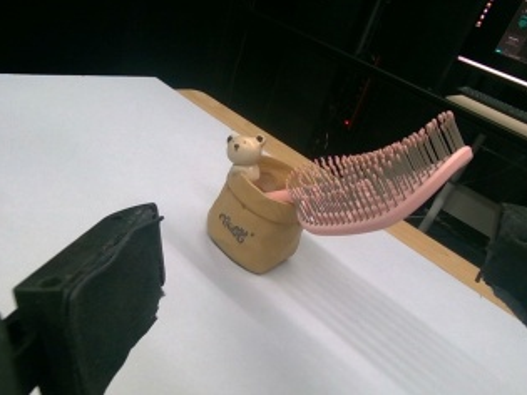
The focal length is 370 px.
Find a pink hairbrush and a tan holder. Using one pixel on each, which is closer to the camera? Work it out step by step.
Pink hairbrush: at (355, 193), depth: about 20.5 cm
Tan holder: at (253, 225), depth: about 28.8 cm
Depths: 20.5 < 28.8
Closer to the camera: pink hairbrush
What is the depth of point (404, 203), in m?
0.173
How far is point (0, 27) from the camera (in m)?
0.965
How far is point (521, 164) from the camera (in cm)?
150.2
